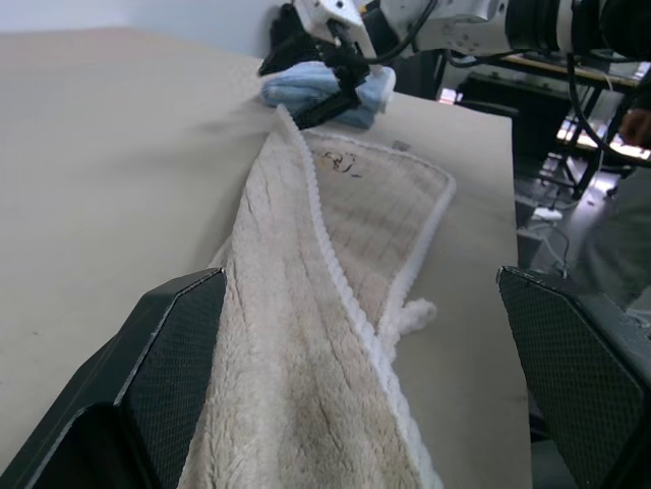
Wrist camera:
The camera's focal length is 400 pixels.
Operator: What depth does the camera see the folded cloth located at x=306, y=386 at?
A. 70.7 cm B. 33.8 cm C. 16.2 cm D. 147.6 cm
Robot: C. 16.2 cm
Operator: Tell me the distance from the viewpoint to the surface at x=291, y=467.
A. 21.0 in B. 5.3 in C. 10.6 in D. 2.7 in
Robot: B. 5.3 in
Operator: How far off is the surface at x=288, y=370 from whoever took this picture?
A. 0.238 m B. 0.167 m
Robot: B. 0.167 m
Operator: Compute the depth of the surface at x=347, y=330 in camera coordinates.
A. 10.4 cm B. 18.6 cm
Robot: B. 18.6 cm
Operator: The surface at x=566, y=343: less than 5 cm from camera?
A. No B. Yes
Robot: A. No
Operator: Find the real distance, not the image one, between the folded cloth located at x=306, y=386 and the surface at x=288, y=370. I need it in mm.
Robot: 10 mm.
